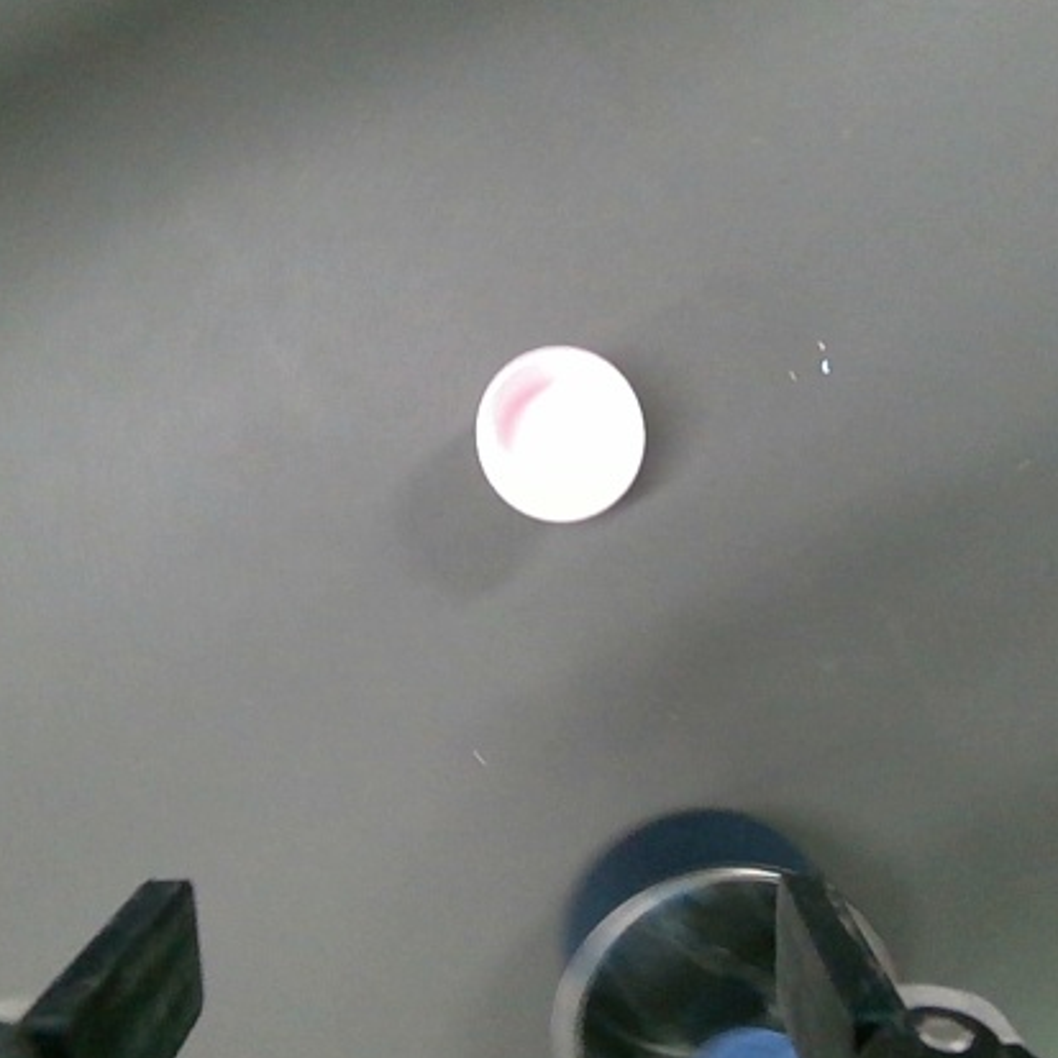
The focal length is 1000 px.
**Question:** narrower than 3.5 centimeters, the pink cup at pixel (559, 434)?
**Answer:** Nope.

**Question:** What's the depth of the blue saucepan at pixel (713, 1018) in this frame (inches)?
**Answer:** 19.5 inches.

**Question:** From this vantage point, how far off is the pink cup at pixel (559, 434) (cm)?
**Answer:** 49.4 centimeters.

